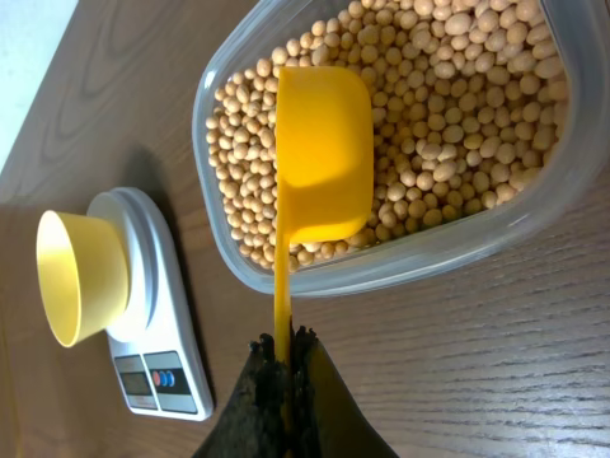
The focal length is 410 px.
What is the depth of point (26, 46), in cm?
53.9
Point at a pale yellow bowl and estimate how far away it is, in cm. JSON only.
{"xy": [80, 248], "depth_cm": 32.2}
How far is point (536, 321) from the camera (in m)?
0.170
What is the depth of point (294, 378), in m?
0.079
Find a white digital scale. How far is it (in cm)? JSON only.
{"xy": [150, 336], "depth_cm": 36.8}
